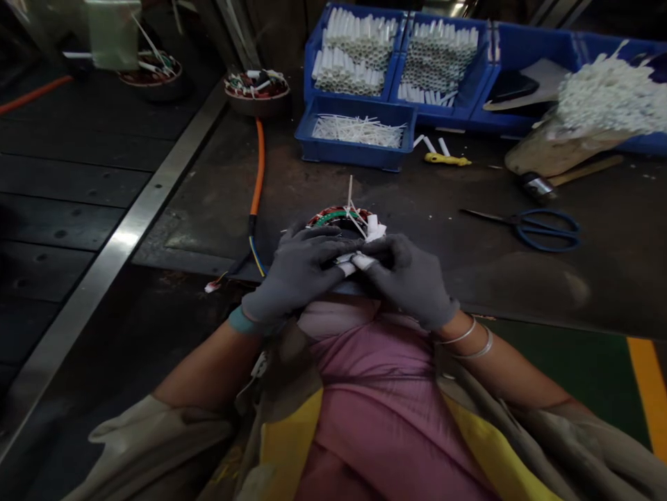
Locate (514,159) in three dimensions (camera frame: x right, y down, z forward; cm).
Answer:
(34.0, -22.6, 38.4)

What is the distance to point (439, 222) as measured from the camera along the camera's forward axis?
0.37 metres

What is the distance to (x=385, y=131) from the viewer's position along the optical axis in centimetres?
41.4

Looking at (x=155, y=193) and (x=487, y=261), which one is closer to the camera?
(x=487, y=261)

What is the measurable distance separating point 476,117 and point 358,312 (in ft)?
1.74

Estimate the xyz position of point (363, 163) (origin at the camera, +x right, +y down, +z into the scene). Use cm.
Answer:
(5.5, -21.0, 39.0)

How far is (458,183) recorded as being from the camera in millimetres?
388

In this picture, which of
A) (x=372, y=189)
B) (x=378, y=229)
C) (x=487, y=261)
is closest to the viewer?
(x=378, y=229)

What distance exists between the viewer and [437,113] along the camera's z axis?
38.0cm

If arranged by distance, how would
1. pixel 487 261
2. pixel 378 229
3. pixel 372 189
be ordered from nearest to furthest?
pixel 378 229
pixel 487 261
pixel 372 189

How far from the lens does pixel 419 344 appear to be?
14.44 inches

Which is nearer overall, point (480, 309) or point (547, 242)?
point (480, 309)

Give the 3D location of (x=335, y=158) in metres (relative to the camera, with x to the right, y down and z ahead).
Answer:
(0.005, -0.220, 0.392)

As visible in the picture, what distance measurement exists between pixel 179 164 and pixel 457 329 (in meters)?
0.56

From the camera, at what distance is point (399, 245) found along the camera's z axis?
0.23 m

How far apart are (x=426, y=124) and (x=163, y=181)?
522 millimetres

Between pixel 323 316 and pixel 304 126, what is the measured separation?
18.06 inches

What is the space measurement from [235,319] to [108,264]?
0.924 feet

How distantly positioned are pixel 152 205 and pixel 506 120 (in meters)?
0.67

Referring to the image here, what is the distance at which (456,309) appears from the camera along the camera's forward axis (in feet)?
0.77

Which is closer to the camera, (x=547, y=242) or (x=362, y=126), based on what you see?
(x=547, y=242)

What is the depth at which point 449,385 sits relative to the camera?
23.0 cm

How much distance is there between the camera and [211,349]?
0.789 feet
